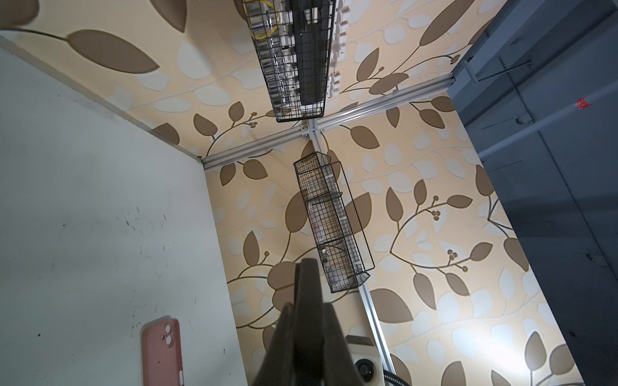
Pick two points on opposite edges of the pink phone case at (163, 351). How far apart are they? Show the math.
Actual span ≈ 7.4 cm
Edge pixels: (141, 353), (181, 350)
Apparent span = √((181 − 141)² + (353 − 350)²) = 40 px
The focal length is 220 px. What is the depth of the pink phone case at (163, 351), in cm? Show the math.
Depth = focal length × actual span ÷ apparent span = 220 × 7.4 ÷ 40 = 40.7 cm
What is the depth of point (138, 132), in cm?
48.3
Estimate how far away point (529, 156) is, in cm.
255.5
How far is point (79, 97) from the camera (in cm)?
36.8
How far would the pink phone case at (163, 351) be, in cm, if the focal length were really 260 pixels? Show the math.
Depth = focal length × actual span ÷ apparent span = 260 × 7.4 ÷ 40 = 48.1 cm
